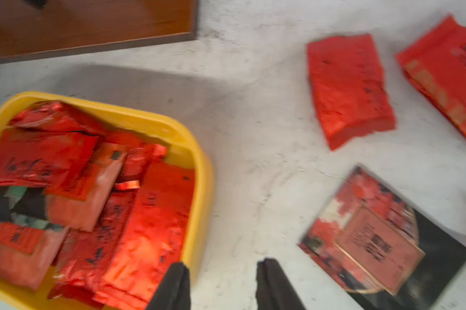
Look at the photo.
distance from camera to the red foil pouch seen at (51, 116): 254 millimetres
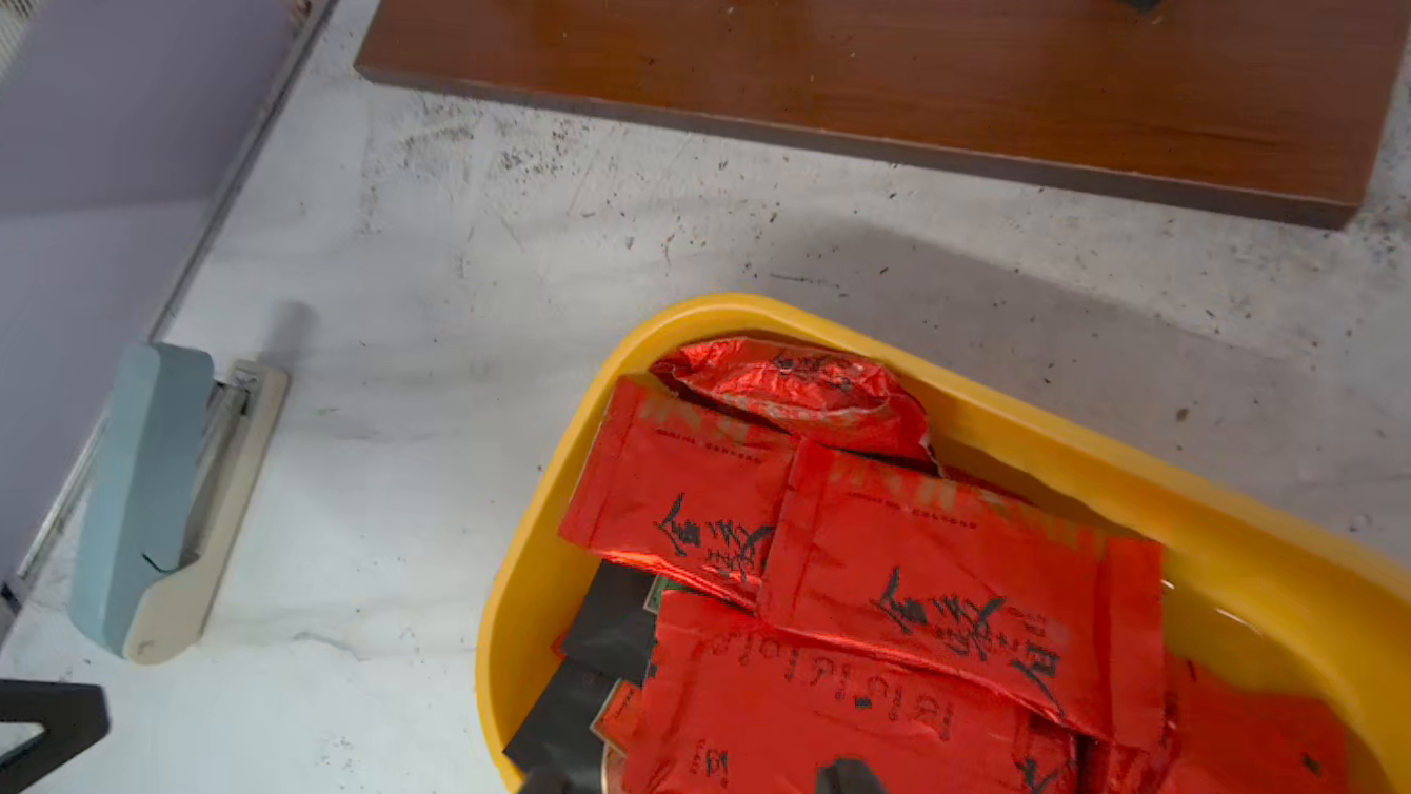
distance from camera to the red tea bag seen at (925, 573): 200 millimetres
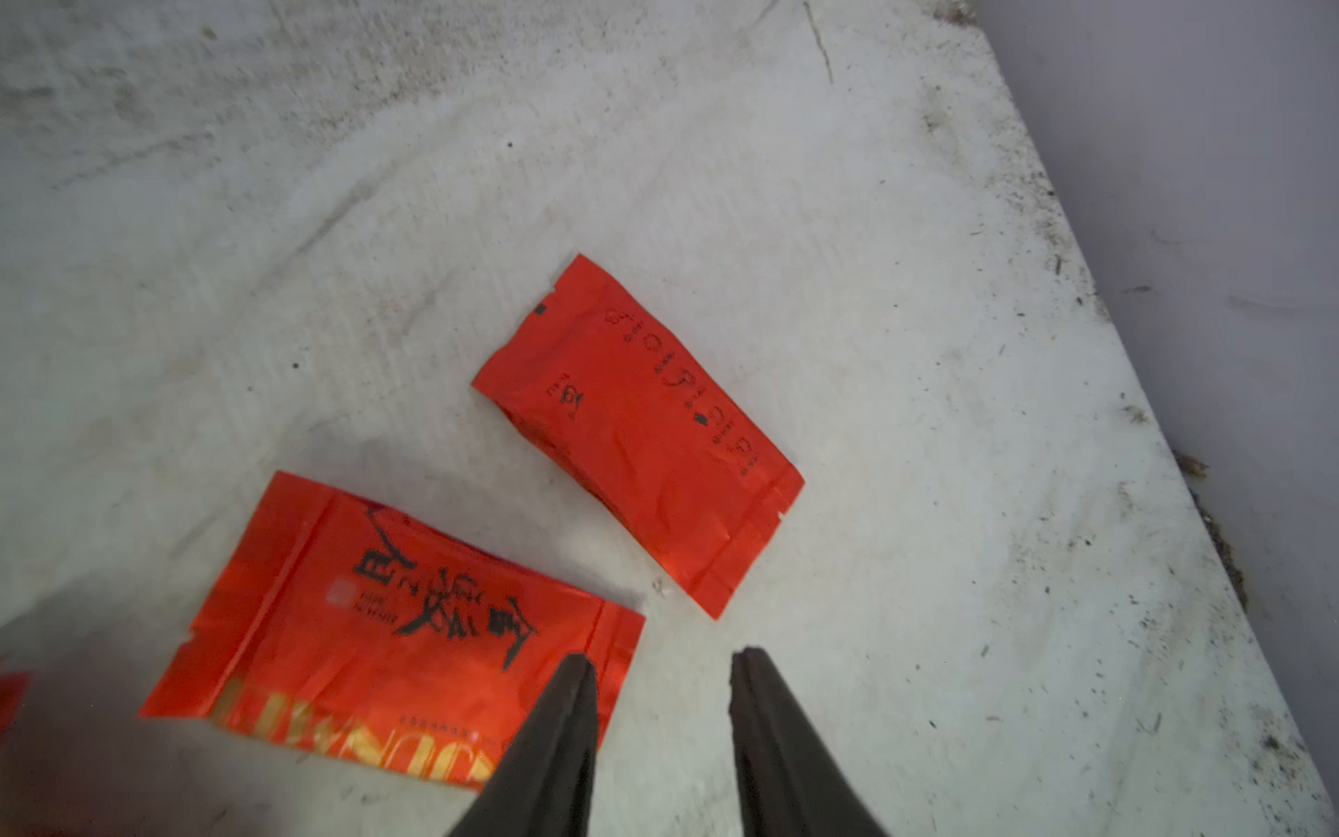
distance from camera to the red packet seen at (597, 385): 141 millimetres
